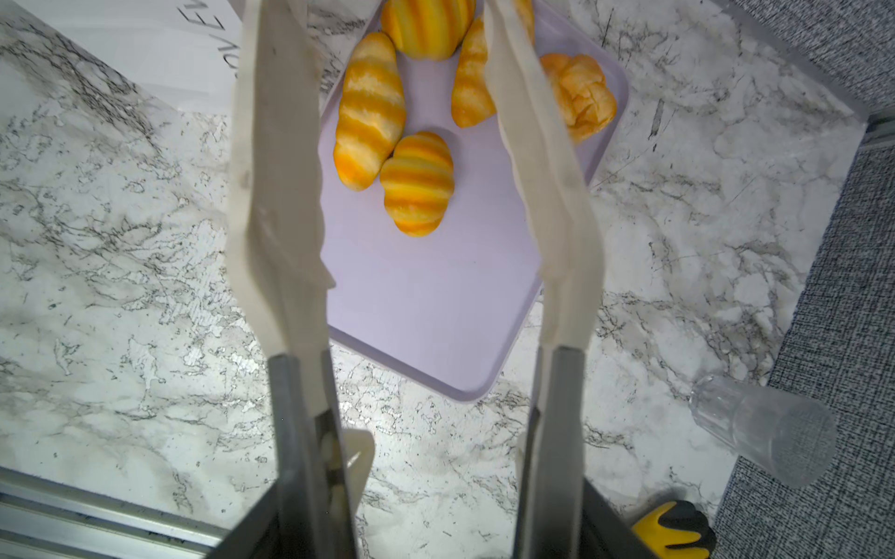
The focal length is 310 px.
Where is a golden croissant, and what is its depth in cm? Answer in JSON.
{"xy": [427, 26], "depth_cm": 27.5}
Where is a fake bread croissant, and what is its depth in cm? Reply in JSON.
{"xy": [371, 105], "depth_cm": 27.2}
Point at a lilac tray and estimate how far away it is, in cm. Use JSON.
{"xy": [430, 299], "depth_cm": 32.3}
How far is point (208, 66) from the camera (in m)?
0.209
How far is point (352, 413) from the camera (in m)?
0.319
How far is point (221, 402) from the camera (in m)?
0.298
